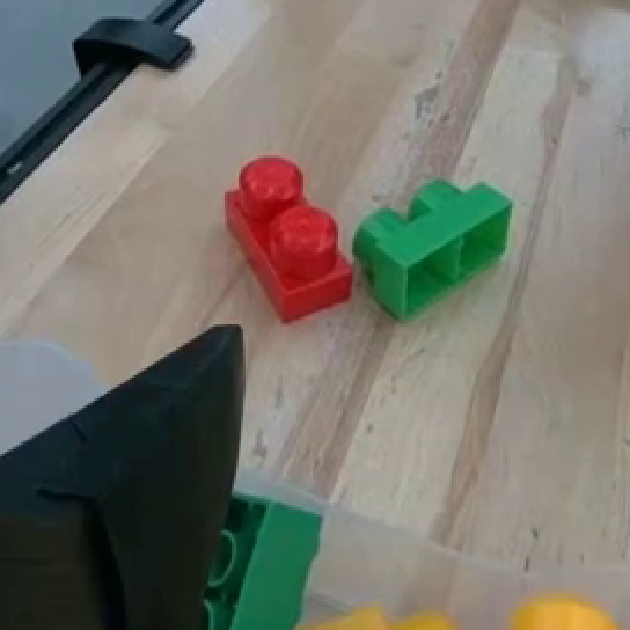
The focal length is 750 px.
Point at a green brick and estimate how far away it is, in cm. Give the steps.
Pixel: (422, 251)
Edges: (369, 279), (501, 194)
Span in the image = sqrt((501 - 369)^2 + (279 - 194)^2) = 157 px
Real span ≈ 6.7 cm
Distance from the camera = focal length * real span / span in the image = 750 * 6.7 / 157 = 32.0 cm
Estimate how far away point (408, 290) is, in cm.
31.3
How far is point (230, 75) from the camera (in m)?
0.409
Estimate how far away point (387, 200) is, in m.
0.357
